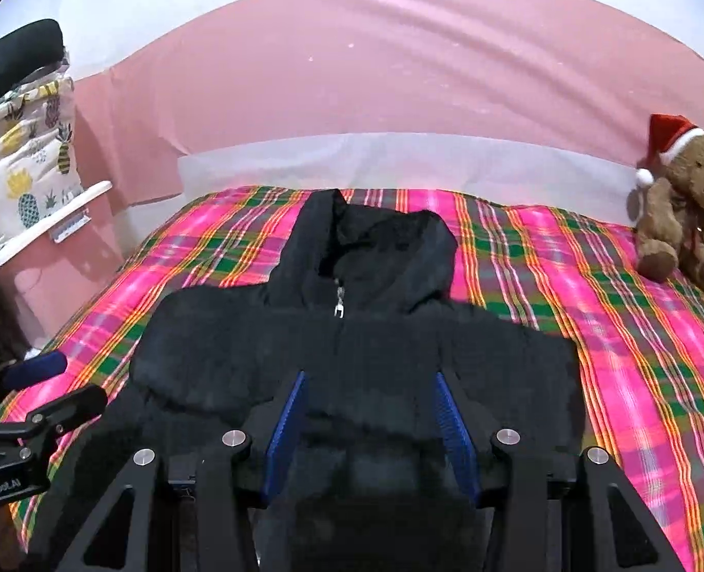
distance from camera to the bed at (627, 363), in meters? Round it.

0.31 meters

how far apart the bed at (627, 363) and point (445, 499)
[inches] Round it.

14 inches

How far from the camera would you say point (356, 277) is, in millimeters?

421 millimeters

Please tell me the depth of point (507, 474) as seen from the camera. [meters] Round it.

0.06 meters

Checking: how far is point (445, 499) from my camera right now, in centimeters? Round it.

20 centimeters

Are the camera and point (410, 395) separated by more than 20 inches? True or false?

false

